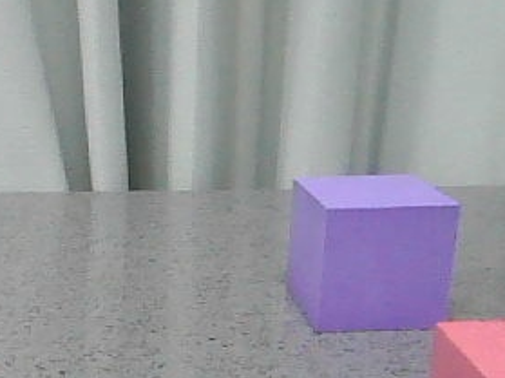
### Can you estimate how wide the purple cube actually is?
0.080 metres.

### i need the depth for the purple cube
0.394 metres.

